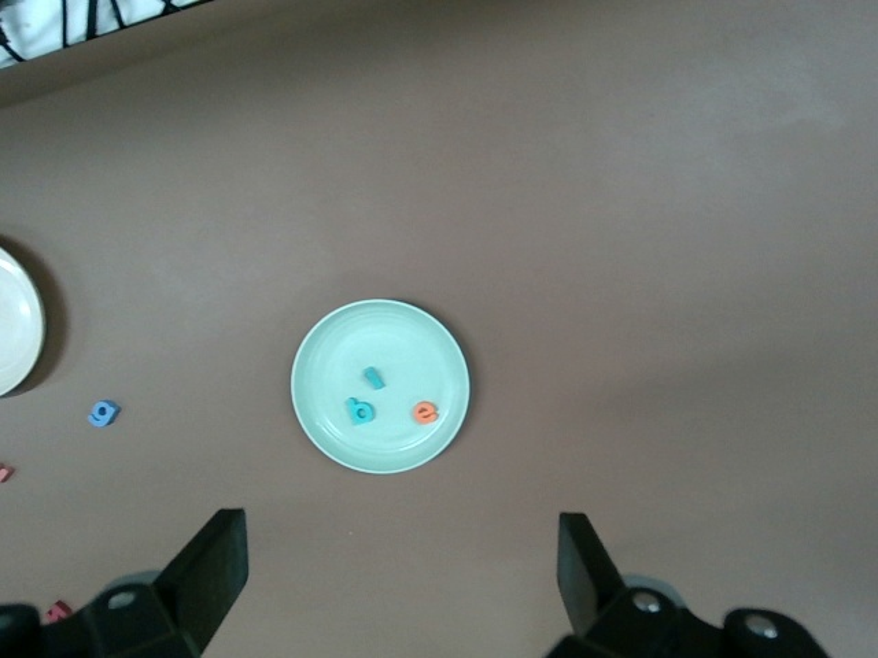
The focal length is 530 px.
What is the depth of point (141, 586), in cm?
11.0
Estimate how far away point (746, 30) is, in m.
0.55
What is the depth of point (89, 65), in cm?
58.6
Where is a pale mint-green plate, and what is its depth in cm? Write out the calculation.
Pixel: (388, 336)
Edge pixels: (317, 324), (442, 449)
Size in the image = sqrt((442 - 317)^2 + (449 - 324)^2) = 177 px
True size ≈ 19.9 cm
Depth = focal length * true size / size in the image = 530 * 19.9 / 177 = 59.6 cm
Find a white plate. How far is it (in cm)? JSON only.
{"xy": [22, 325], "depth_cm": 61.0}
